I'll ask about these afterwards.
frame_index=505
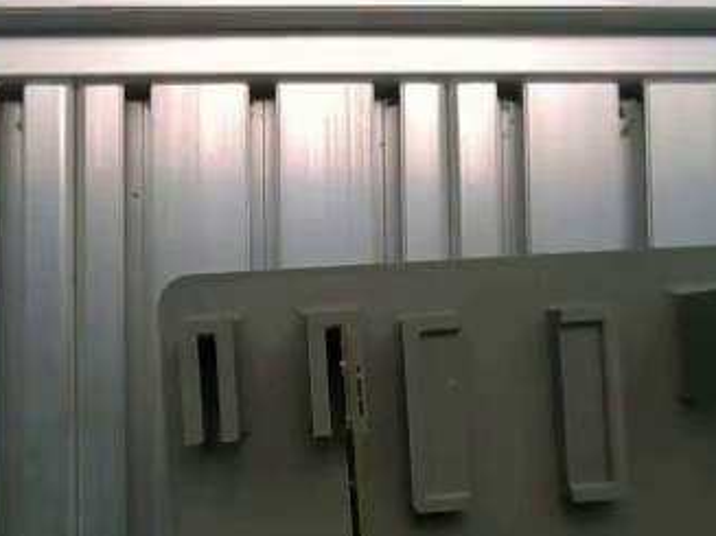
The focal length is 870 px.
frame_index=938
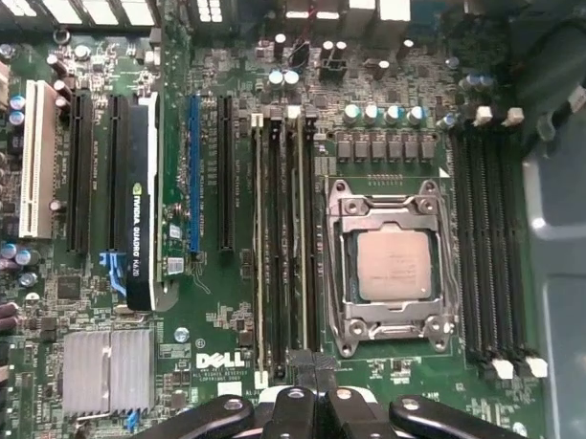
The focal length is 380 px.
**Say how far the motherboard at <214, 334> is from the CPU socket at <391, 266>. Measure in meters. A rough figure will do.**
0.11 m

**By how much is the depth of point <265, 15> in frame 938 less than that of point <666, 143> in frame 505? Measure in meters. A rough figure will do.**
0.06 m

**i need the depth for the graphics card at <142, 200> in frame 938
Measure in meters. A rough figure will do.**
0.15 m

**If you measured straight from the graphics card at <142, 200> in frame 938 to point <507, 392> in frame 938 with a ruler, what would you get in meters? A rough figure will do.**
0.23 m

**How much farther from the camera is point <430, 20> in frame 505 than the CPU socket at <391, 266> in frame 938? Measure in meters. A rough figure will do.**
0.07 m

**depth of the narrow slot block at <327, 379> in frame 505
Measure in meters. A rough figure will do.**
0.25 m

